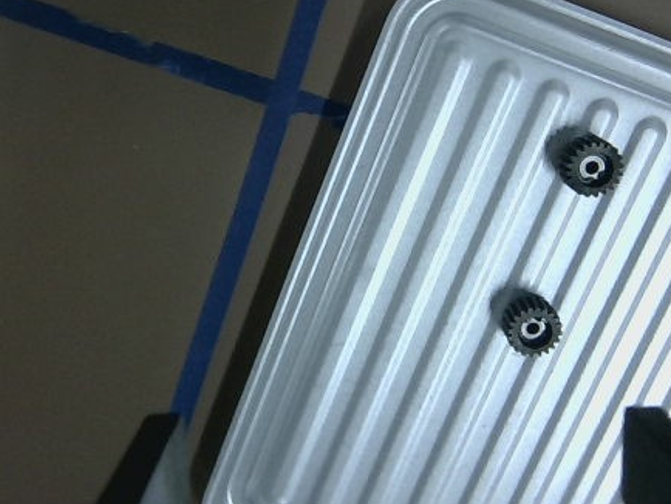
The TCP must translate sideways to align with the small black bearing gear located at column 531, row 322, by 6 cm to the right.
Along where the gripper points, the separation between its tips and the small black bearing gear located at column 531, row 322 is 12 cm.
